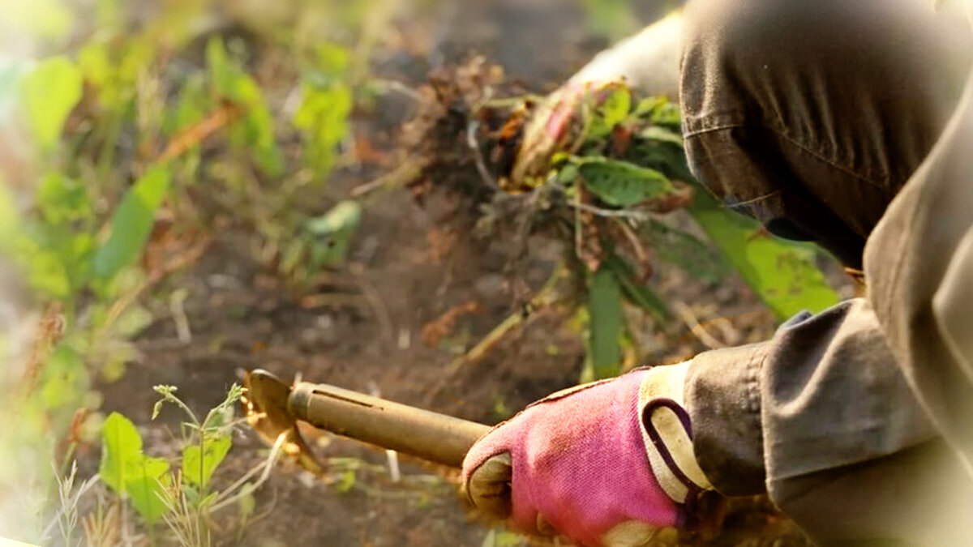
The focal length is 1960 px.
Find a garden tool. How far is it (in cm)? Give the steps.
Position in the image: (351, 420)
Edge pixels: (242, 402), (473, 441)
Span in pixels = √((473 - 242)² + (441 - 402)²) = 234 px
Physical span ≈ 17.6 cm
Distance = focal length × physical span / span in pixels = 1960 × 17.6 / 234 = 147.4 cm
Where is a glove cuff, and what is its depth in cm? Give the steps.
Position in the image: (670, 434)
Edge pixels: (656, 367), (684, 504)
Span in pixels = √((684 - 656)² + (504 - 367)²) = 140 px
Physical span ≈ 9.1 cm
Distance = focal length × physical span / span in pixels = 1960 × 9.1 / 140 = 127.4 cm
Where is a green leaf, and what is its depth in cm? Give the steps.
Position in the image: (765, 261)
Edge pixels: (694, 201), (826, 308)
Span in pixels = √((826 - 694)² + (308 - 201)²) = 170 px
Physical span ≈ 14.1 cm
Distance = focal length × physical span / span in pixels = 1960 × 14.1 / 170 = 162.6 cm
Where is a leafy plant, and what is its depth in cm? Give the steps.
Position in the image: (180, 478)
Edge pixels: (100, 464), (256, 485)
Span in pixels = √((256 - 100)² + (485 - 464)²) = 157 px
Physical span ≈ 11.5 cm
Distance = focal length × physical span / span in pixels = 1960 × 11.5 / 157 = 143.6 cm
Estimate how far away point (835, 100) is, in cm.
128.4
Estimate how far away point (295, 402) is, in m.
1.50
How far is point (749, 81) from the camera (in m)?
1.31
